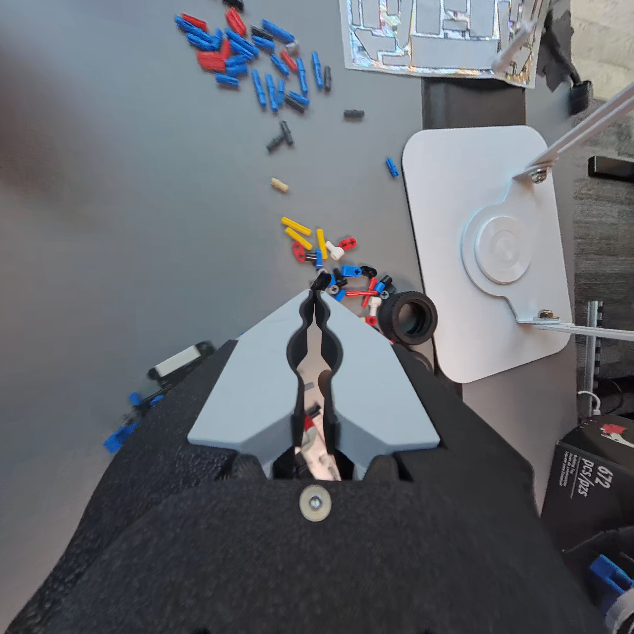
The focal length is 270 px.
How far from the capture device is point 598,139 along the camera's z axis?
1.242 m

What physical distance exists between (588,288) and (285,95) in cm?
169.2

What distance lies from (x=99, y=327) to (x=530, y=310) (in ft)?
1.178

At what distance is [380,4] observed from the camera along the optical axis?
8.45 inches

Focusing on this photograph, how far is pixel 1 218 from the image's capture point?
6.29 inches

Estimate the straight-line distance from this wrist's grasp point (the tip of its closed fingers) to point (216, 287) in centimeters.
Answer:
8.3

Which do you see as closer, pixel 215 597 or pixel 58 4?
pixel 215 597

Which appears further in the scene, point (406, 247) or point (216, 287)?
point (406, 247)

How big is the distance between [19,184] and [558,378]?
47.2 cm

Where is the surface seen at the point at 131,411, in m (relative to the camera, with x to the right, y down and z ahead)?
(-0.125, 0.064, 0.179)

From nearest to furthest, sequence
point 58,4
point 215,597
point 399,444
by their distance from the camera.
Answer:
point 215,597, point 399,444, point 58,4

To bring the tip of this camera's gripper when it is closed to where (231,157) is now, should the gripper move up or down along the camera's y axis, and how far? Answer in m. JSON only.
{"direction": "up", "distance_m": 0.101}

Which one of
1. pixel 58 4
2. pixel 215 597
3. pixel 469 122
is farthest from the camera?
pixel 469 122

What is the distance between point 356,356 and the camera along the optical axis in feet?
0.294

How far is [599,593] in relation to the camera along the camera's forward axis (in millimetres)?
222

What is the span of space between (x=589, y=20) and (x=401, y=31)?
1872mm

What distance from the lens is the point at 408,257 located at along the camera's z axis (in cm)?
23.2

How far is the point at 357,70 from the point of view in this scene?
21.6 cm

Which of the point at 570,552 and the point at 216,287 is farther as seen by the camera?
the point at 570,552

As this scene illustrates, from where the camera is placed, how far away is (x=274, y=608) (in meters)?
0.038

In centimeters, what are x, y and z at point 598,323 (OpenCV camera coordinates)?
(130.0, 3.0, 123.0)

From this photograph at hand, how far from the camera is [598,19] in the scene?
121.2cm

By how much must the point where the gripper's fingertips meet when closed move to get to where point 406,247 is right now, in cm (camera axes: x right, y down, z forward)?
(7.7, -4.6, 7.8)

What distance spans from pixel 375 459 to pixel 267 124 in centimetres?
23.0

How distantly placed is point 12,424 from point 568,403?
47.1cm

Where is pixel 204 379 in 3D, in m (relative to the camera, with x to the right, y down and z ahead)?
(-0.034, 0.019, 0.081)

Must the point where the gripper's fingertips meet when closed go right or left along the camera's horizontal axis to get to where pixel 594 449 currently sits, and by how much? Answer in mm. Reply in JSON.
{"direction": "right", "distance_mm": 266}
